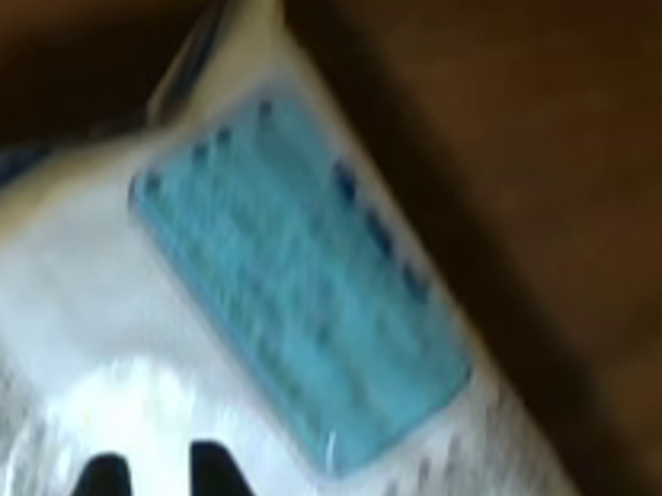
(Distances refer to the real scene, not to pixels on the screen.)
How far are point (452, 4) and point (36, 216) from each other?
100 mm

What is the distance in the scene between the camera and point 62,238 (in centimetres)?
15.6

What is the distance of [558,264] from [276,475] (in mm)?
83

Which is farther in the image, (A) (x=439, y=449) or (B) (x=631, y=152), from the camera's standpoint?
(B) (x=631, y=152)

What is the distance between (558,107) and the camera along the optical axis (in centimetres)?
21.8

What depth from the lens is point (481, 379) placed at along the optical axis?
178mm

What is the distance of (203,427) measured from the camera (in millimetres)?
165

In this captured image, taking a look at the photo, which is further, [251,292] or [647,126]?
[647,126]

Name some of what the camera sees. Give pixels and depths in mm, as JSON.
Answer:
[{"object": "large white-and-yellow bag", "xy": [302, 292], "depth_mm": 165}]

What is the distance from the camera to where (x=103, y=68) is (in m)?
0.208

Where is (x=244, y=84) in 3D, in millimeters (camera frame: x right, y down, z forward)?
(-14, -25, 162)

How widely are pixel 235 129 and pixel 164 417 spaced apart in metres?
0.046

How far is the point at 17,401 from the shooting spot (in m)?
0.160

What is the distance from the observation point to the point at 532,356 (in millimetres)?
225

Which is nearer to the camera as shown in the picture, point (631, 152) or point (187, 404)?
point (187, 404)

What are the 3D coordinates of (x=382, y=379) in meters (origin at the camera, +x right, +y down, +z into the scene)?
(0.007, 0.020, 0.170)

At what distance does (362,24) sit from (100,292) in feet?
0.281

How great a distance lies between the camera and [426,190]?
218 mm
